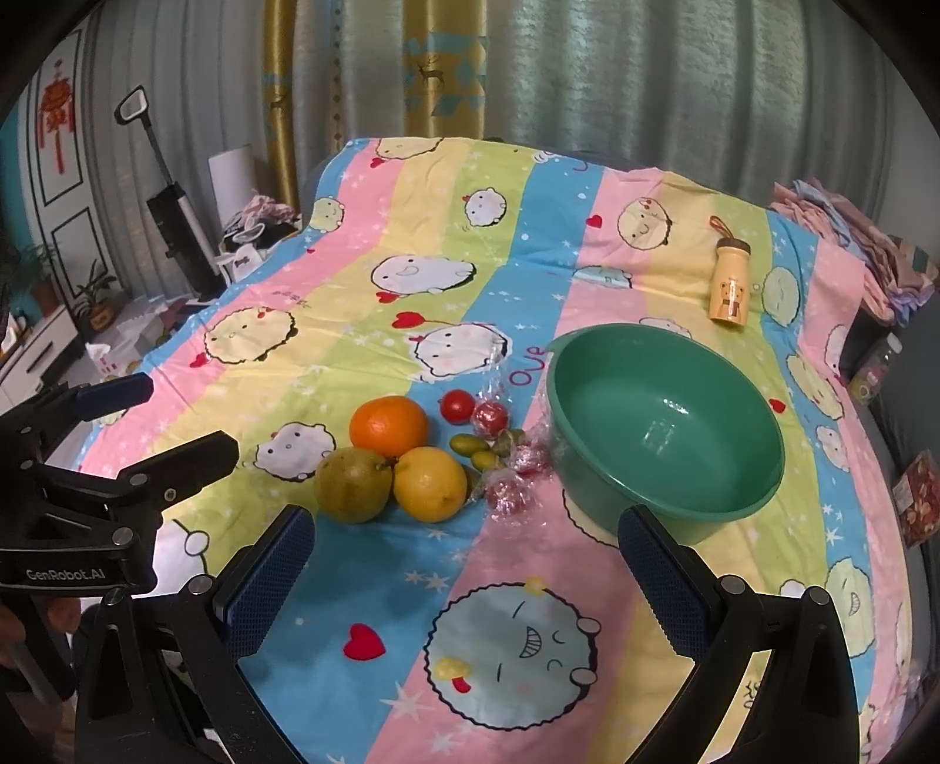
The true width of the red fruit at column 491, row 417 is 3.3 cm.
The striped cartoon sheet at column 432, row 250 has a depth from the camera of 62.2 cm.
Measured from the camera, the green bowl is 32.2 cm away.
